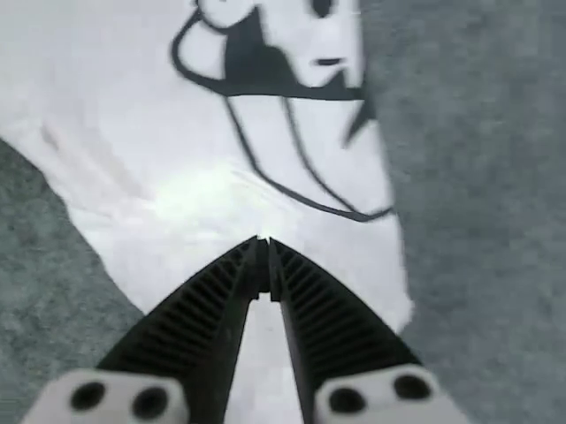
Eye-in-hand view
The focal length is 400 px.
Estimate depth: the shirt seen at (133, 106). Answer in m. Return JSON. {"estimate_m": 0.146}
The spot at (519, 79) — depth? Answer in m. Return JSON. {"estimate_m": 0.152}
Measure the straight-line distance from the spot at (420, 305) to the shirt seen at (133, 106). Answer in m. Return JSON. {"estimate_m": 0.155}
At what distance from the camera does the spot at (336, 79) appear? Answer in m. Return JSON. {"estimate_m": 0.146}
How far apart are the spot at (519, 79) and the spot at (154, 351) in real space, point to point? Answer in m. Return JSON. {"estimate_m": 0.157}
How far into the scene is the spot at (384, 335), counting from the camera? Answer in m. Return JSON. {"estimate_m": 0.090}
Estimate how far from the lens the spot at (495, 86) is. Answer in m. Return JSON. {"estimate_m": 0.153}
